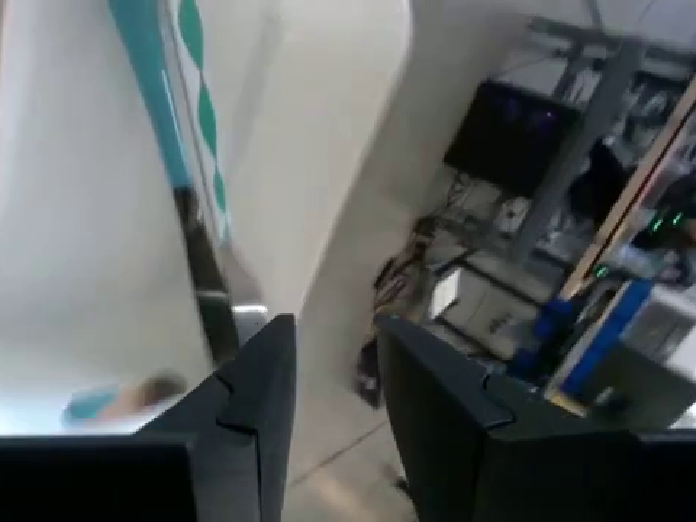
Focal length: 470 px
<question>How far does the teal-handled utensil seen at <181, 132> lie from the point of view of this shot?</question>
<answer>Looks like 0.6 feet.</answer>
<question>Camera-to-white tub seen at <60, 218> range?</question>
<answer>That's 0.6 feet.</answer>
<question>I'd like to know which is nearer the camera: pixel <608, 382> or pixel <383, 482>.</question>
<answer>It's pixel <608, 382>.</answer>
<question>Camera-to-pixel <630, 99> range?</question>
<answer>It's roughly 8.2 feet from the lens.</answer>
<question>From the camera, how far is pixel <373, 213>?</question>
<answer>It's roughly 7.5 feet from the lens.</answer>
